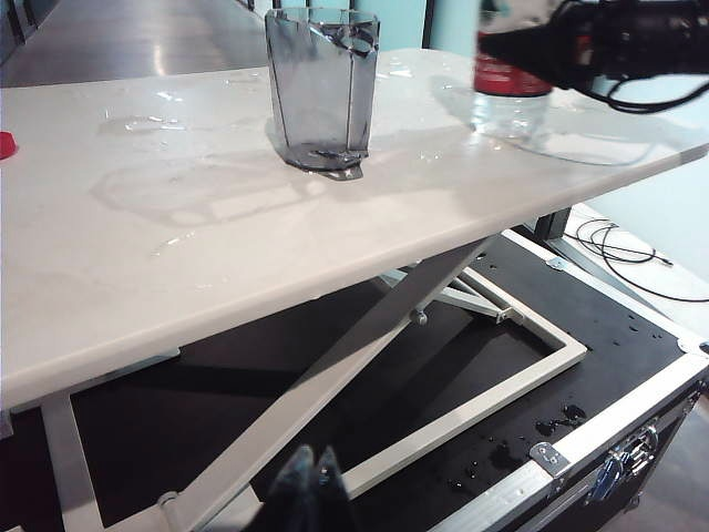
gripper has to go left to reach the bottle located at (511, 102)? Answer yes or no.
No.
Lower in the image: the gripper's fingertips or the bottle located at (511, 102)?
The gripper's fingertips.
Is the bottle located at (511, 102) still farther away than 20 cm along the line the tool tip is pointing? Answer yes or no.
Yes.
